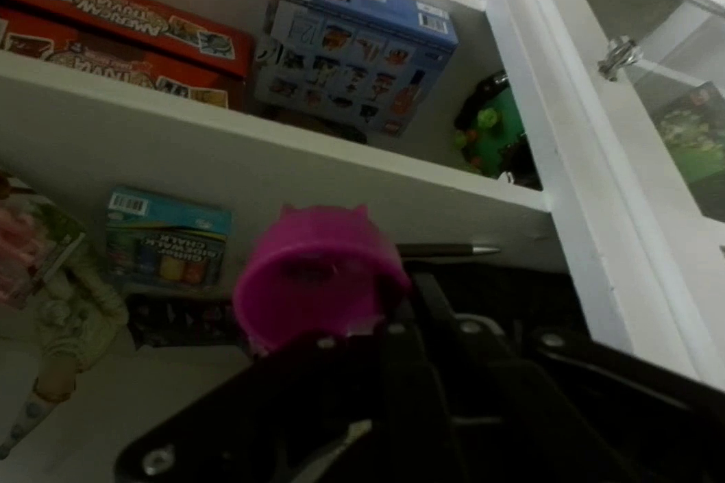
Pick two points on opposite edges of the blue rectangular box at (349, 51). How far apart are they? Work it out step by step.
Actual size ≈ 19.3 cm
Edges: (270, 29), (438, 77)
Apparent size = √((438 − 270)² + (77 − 29)²) = 175 px
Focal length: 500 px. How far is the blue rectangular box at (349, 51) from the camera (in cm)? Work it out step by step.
Distance = focal length × actual size ÷ apparent size = 500 × 19.3 ÷ 175 = 55.1 cm
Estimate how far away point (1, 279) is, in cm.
40.8
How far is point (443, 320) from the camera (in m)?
0.135
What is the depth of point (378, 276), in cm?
16.6
